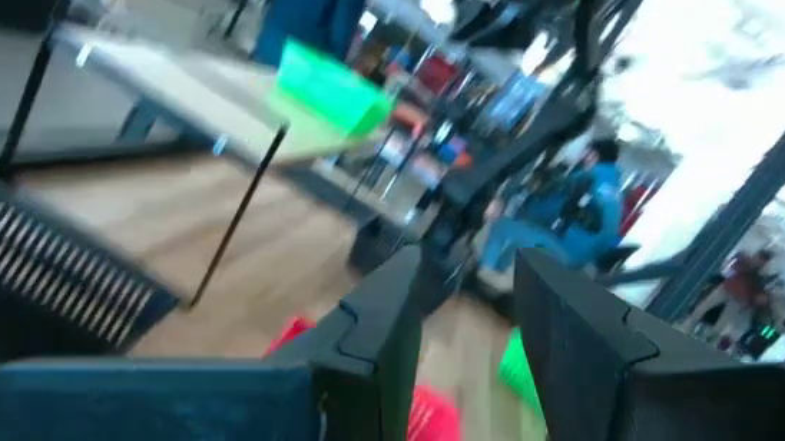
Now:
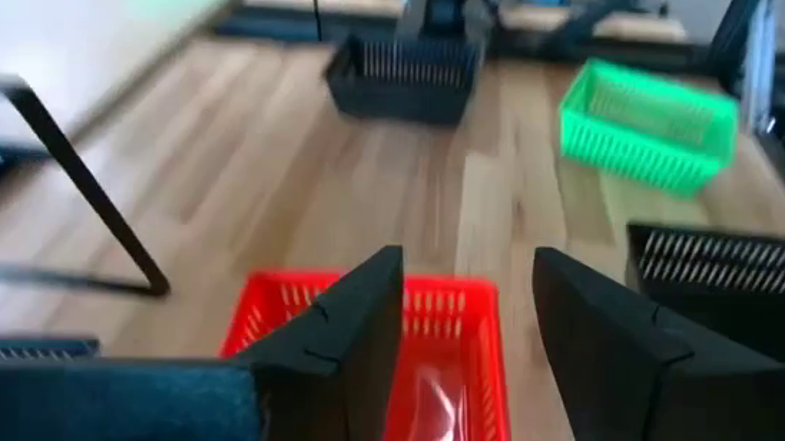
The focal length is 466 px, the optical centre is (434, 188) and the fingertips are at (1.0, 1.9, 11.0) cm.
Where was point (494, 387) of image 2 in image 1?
out of view
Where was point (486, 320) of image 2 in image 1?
[445, 434]
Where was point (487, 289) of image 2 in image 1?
[451, 411]
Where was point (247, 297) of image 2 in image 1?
[290, 326]
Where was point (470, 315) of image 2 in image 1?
[434, 428]
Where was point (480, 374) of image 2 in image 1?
out of view
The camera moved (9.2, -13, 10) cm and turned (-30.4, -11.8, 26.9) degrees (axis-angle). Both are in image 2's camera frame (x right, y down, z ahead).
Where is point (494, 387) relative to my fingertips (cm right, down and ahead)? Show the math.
Same point in image 1: out of view, so can't triangulate
Depth ≈ 24.6 cm
Right of the camera = (x − centre x) × depth / focal length = (494 − 434) × 24.6 / 466 = 3.2 cm
Down from the camera = (y − centre y) × depth / focal length = (387 − 188) × 24.6 / 466 = 10.5 cm
Offset = (right, down, depth) − fingertips = (3.2, 10.5, 24.6) − (1.0, 1.9, 11.0) = (2.2, 8.6, 13.6) cm
Would the fingertips close on that exact spot? no
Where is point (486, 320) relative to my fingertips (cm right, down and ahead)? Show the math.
Same point in image 1: (445, 434)
Lens distortion: small
Without the rotation = (445, 434) rotated by (30.4, 11.8, -26.9) degrees = (583, 128)
Parallax in y = 128 − 320 = -192 px
Pixels from centre = 128 − 188 = -60 px
Depth = (focal length × move down − pixels from centre × move ahead) / parallax = (466 × (-13) − (-60) × 10) / (-192) = (-6058 − (-600)) / (-192) = -5458 / (-192) = 28.4 cm
Right of the camera = (x − centre x) × depth / focal length = (486 − 434) × 28.4 / 466 = 3.2 cm
Down from the camera = (y − centre y) × depth / focal length = (320 − 188) × 28.4 / 466 = 8.0 cm
Offset = (right, down, depth) − fingertips = (3.2, 8.0, 28.4) − (1.0, 1.9, 11.0) = (2.2, 6.1, 17.4) cm
Would the fingertips close on that exact spot? no
